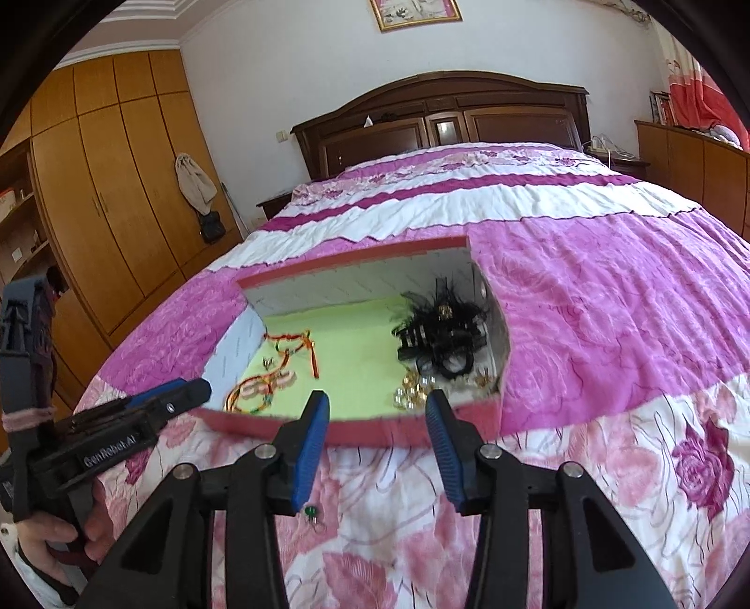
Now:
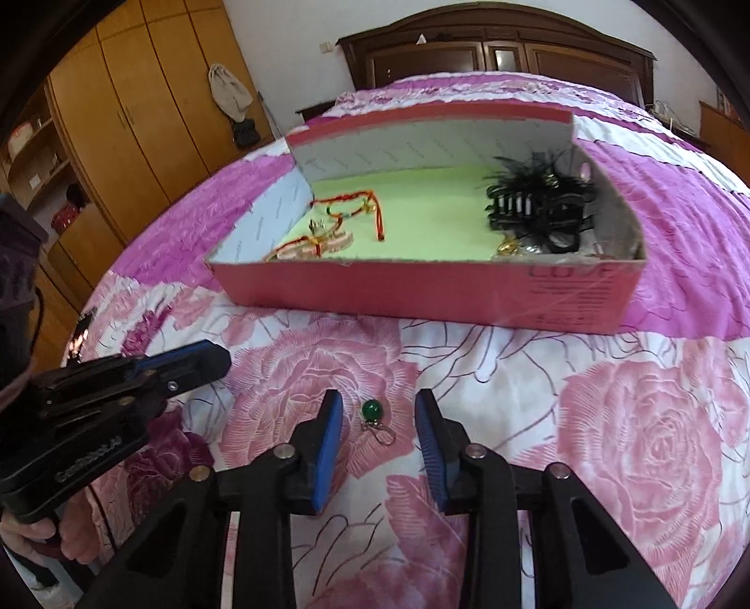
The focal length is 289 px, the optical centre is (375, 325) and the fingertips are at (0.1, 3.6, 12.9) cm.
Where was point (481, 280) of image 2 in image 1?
[381, 424]
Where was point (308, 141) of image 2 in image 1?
[256, 285]
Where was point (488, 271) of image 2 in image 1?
[385, 420]
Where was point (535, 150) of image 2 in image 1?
[438, 276]
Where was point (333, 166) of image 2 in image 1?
[278, 304]
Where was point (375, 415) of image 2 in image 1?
[314, 515]
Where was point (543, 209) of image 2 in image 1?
[436, 345]
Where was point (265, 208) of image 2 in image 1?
[226, 349]
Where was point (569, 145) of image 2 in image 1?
[469, 265]
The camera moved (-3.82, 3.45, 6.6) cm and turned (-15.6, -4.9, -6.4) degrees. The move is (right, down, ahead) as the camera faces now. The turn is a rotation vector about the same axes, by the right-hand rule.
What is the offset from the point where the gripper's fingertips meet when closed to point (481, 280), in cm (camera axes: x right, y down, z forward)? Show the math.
In image 1: (381, 424)
Lens distortion: too large to triangulate
Estimated depth ≈ 11.6 cm
Right of the camera ≈ 4.5 cm
Down from the camera ≈ -1.9 cm
From the fingertips = (right, down, depth) − fingertips = (4.5, -1.9, 11.6) − (0.1, 3.6, 12.9) = (4.4, -5.5, -1.3) cm
Between the fingers? no
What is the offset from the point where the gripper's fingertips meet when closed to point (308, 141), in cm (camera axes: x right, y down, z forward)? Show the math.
In image 1: (256, 285)
Lens distortion: too large to triangulate
Estimated depth ≈ 23.5 cm
Right of the camera ≈ -6.5 cm
Down from the camera ≈ -18.1 cm
From the fingertips = (right, down, depth) − fingertips = (-6.5, -18.1, 23.5) − (0.1, 3.6, 12.9) = (-6.6, -21.7, 10.6) cm
Between the fingers? no
